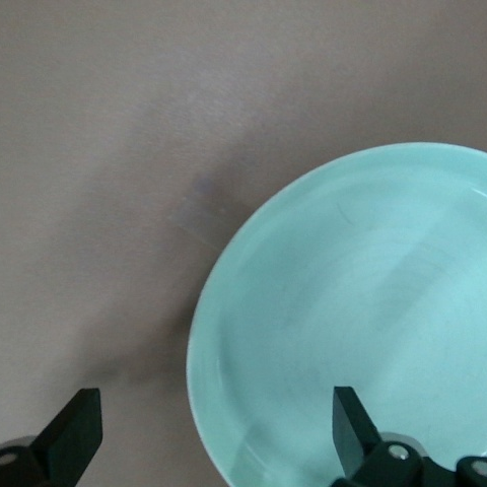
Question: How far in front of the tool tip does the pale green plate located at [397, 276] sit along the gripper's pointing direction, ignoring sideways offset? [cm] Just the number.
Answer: 1.2

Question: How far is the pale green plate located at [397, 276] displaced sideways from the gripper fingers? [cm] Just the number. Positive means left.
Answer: -7.8

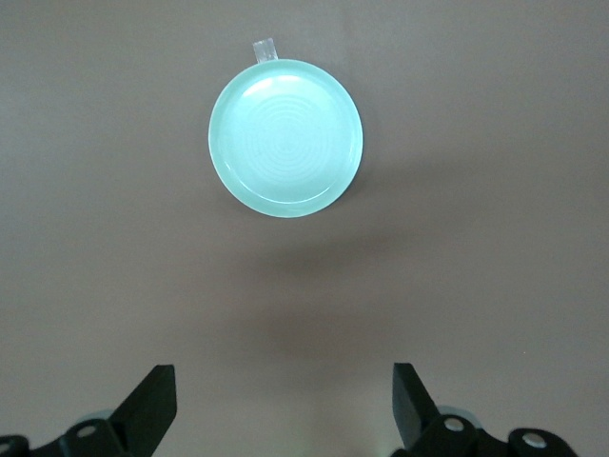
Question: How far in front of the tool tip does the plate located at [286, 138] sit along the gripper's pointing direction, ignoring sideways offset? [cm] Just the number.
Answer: 29.8

